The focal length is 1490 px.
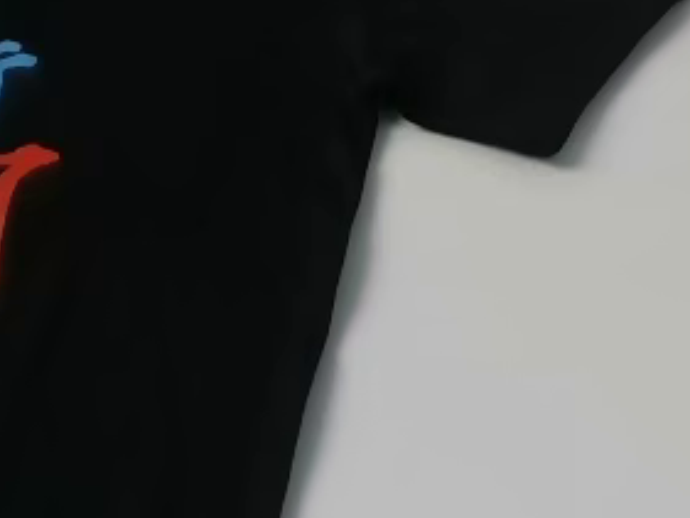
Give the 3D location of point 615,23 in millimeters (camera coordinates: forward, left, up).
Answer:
(544, -100, 87)

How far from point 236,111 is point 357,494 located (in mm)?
157

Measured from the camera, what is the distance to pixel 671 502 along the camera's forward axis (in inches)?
16.48

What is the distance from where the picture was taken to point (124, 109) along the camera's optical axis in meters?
0.52

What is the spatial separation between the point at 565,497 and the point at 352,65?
18.5 cm

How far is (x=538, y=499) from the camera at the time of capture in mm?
421

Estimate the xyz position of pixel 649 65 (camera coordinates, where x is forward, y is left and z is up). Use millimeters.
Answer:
(530, -109, 70)

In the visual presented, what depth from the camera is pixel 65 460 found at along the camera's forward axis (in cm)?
43.1

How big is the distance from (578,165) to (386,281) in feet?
0.27

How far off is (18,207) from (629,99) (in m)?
0.21

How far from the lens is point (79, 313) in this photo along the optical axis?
0.47 metres

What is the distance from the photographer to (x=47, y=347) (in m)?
0.46

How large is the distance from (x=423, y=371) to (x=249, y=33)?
0.16 m

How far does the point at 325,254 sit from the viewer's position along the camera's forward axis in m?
0.47

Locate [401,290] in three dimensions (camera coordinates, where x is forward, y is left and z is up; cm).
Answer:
(46.7, -1.8, -1.0)

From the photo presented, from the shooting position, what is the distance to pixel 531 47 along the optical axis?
0.54 m

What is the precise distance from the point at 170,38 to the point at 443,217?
0.13m

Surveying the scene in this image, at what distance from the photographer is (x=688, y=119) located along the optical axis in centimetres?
51.2
